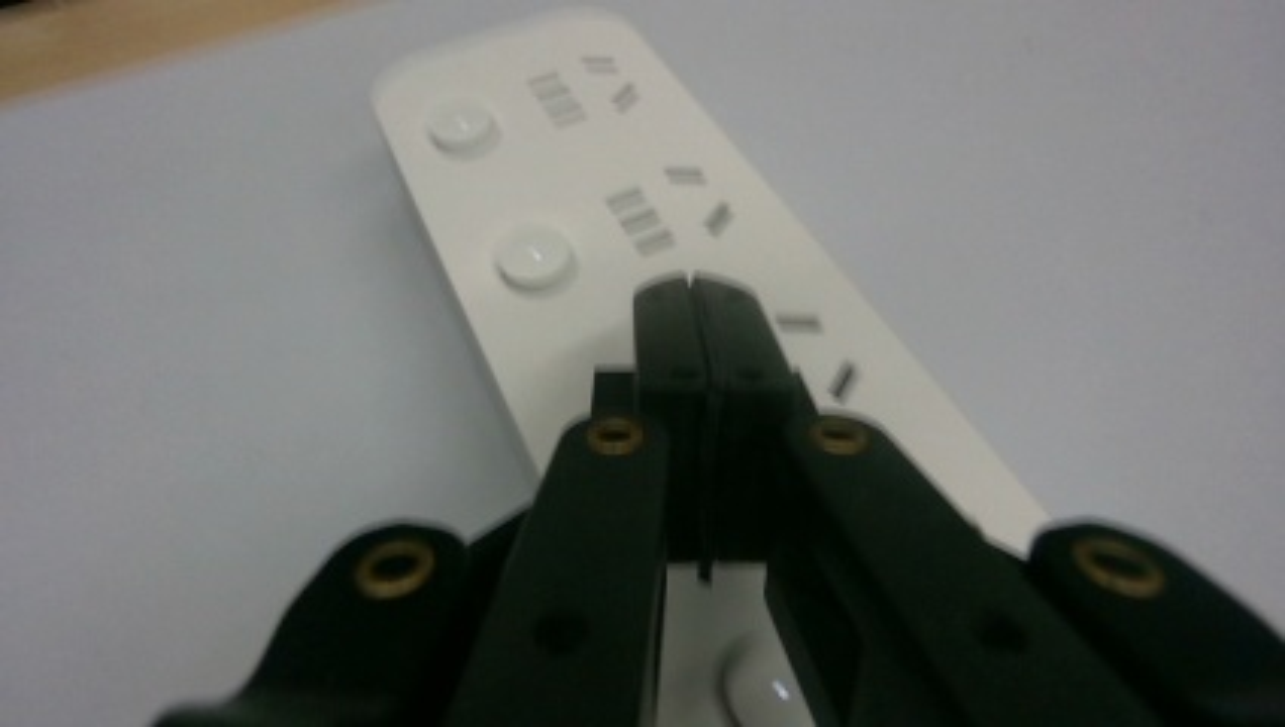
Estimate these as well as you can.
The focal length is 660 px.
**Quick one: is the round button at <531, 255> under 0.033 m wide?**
yes

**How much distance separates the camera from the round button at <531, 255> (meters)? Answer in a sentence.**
The round button at <531, 255> has a depth from the camera of 0.127 m.

